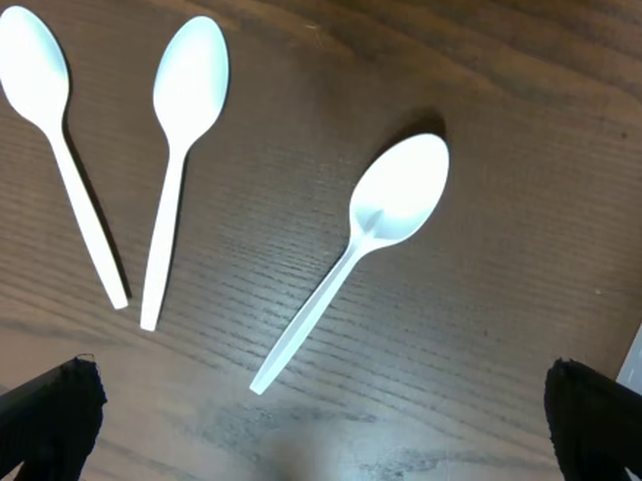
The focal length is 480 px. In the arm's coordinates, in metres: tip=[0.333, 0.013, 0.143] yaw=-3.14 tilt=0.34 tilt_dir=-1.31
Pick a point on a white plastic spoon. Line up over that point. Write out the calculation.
White plastic spoon: at (399, 187)
Spot straight below the gripper: (343, 245)
Offset right in the picture ≈ 0.027 m
Offset up in the picture ≈ 0.031 m
Picture right, in the arm's axes = (cos(yaw), sin(yaw)) = (cos(-3.14), sin(-3.14)) = (-1.000, -0.002)
Picture up, in the arm's axes = (-sin(yaw), cos(yaw)) = (0.002, -1.000)
Move = offset right × picture right + offset up × picture up = 0.027 × (-1.000, -0.002) + 0.031 × (0.002, -1.000) = (-0.027, -0.031) m
Target = tip + move = (0.333, 0.013) + (-0.027, -0.031) = (0.306, -0.018) m
Distance to move = √((-0.027)² + (-0.031)²) = 0.041 m
Already lined up (within 0.02 m)? 0.041 ≥ 0.02, so no
